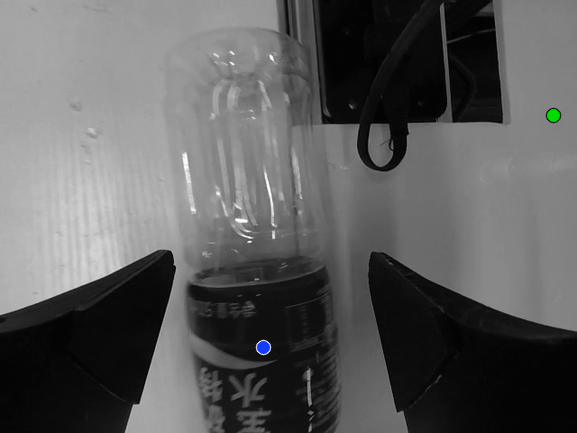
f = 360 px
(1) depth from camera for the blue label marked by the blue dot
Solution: 4.9 inches
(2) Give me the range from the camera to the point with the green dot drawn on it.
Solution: 8.4 inches
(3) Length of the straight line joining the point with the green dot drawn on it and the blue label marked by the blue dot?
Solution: 8.7 inches
